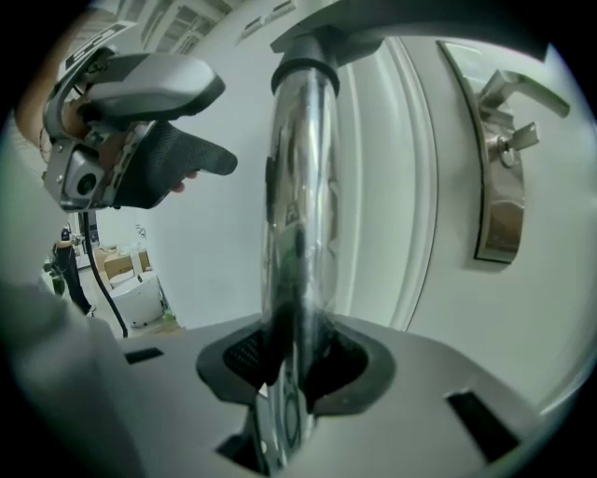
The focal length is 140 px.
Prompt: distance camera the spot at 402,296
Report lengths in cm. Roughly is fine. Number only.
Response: 14

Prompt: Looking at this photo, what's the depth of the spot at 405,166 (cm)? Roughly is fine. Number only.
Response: 11

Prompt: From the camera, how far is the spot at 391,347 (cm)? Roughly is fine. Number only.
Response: 5

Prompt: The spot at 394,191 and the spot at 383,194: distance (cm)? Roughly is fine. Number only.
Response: 1

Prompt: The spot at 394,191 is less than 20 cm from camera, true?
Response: Yes.

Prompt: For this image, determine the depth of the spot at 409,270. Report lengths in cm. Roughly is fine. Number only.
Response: 14

